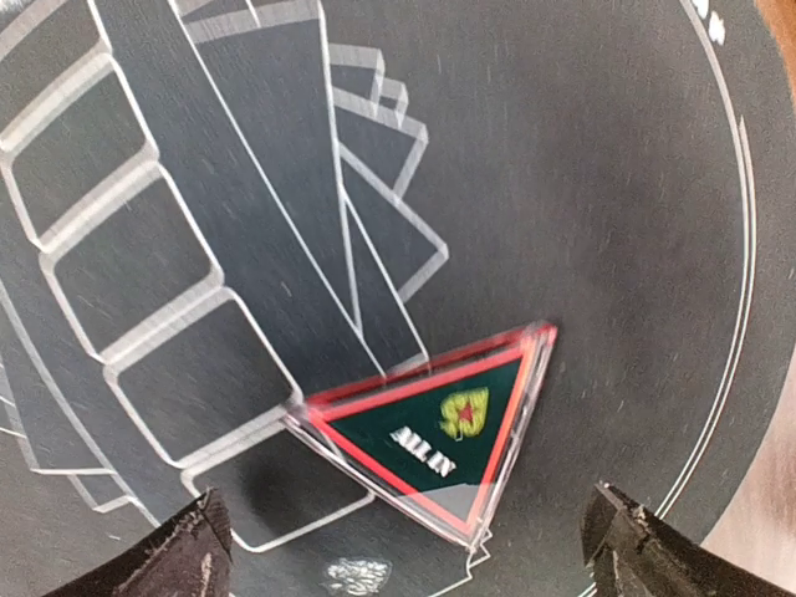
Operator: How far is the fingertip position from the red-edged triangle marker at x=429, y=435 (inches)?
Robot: The fingertips are 0.9 inches from the red-edged triangle marker at x=429, y=435.
